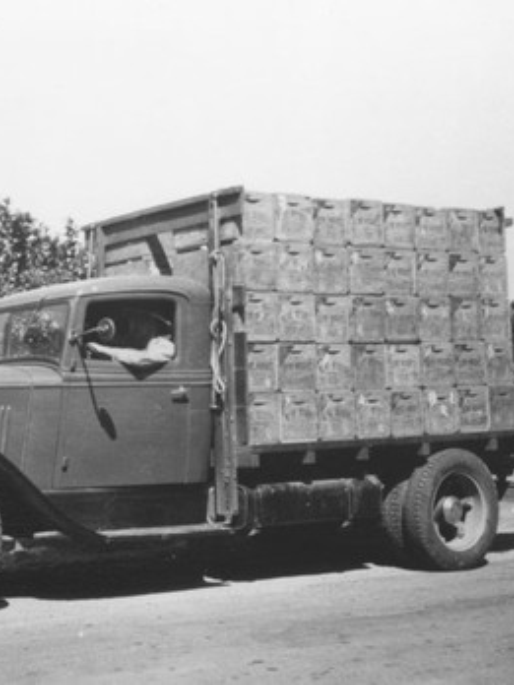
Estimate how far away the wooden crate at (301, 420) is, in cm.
734.8
